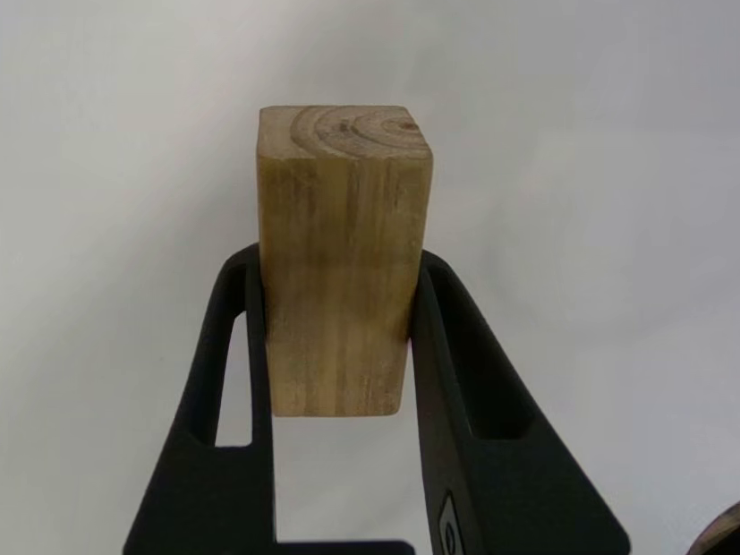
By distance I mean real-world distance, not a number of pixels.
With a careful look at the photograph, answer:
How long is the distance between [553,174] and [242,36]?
108 mm

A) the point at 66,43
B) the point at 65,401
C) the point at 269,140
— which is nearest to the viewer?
the point at 269,140

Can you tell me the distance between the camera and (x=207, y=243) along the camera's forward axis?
192mm

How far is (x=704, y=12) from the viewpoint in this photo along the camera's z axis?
0.602 feet

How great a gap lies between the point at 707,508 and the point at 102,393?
262 mm

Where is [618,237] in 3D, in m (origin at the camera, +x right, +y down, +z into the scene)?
(0.084, -0.013, 0.210)

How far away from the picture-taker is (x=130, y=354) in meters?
0.206

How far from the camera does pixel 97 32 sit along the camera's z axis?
0.532 ft

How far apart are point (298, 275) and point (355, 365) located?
2.5 cm

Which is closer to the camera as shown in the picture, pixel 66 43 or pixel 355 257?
pixel 355 257

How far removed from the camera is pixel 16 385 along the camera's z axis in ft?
0.672

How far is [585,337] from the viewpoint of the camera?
8.85 inches

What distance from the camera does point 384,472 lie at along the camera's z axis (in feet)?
0.792

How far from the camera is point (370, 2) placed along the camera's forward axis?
0.555 ft

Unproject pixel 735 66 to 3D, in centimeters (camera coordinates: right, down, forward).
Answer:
(11.0, -6.4, 19.1)

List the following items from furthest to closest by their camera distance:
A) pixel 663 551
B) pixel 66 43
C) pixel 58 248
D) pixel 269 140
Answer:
pixel 663 551
pixel 58 248
pixel 66 43
pixel 269 140

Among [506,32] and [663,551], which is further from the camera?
[663,551]

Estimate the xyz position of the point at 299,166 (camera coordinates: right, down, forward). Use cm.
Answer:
(-1.2, -1.8, 9.5)

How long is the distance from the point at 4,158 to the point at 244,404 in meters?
0.120

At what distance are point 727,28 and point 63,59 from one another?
0.650ft

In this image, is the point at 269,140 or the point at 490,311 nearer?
the point at 269,140

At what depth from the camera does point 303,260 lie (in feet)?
0.342

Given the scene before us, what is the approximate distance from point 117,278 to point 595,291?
0.170 m
